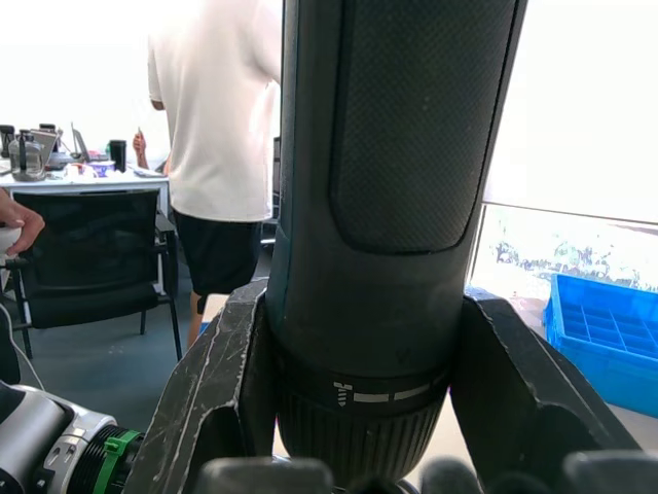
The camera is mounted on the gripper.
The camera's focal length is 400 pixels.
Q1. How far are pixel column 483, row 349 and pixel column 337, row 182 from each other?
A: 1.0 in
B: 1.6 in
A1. B: 1.6 in

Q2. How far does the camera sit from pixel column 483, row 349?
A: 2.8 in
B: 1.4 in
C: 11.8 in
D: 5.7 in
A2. A: 2.8 in

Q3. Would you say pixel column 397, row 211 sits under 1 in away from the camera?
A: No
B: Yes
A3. A: No

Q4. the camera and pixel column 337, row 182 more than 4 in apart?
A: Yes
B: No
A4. B: No

